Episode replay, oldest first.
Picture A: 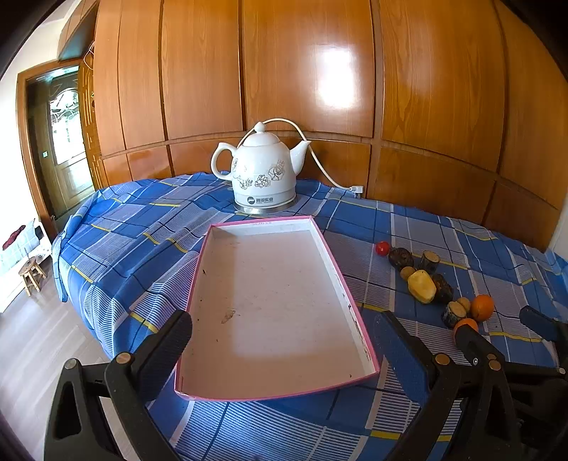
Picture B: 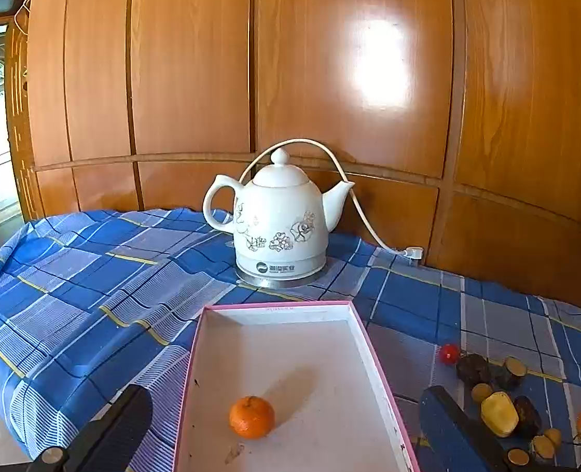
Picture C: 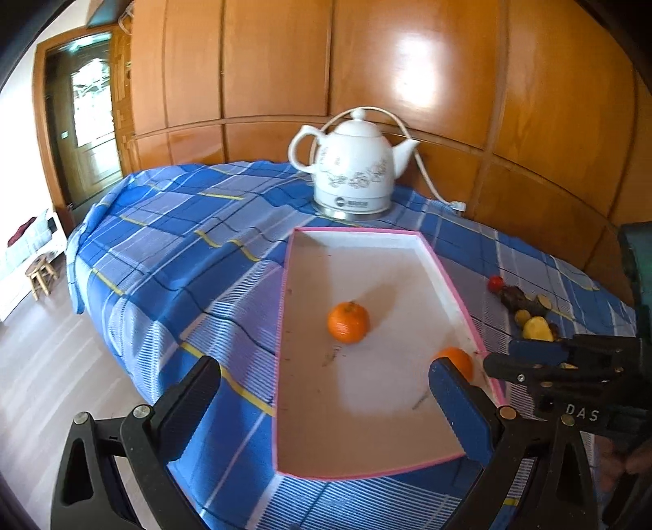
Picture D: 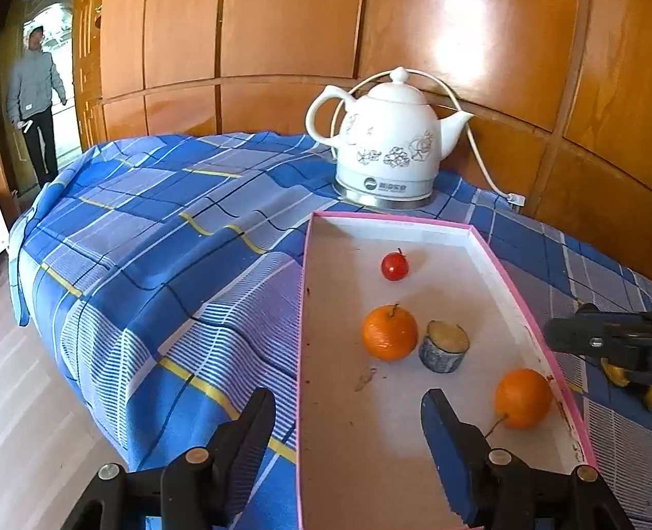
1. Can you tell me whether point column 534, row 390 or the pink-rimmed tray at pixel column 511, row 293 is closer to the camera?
point column 534, row 390
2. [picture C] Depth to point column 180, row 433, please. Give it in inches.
about 2.5 inches
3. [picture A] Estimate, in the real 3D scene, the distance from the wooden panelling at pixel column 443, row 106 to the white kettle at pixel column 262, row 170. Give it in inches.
about 18.9 inches
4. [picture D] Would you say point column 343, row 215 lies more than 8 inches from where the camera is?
yes
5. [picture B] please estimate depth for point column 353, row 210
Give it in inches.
about 23.9 inches
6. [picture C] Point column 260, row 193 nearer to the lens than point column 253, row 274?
no
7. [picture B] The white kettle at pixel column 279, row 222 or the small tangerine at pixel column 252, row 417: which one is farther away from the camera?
the white kettle
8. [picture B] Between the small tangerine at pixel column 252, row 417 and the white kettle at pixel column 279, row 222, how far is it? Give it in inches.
about 10.7 inches
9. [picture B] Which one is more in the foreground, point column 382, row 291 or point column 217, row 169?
point column 382, row 291
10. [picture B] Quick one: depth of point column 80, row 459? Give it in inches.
about 2.1 inches
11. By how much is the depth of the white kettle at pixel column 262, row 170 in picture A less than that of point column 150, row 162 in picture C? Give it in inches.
19.5 inches
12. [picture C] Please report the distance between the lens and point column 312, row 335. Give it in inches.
about 9.4 inches
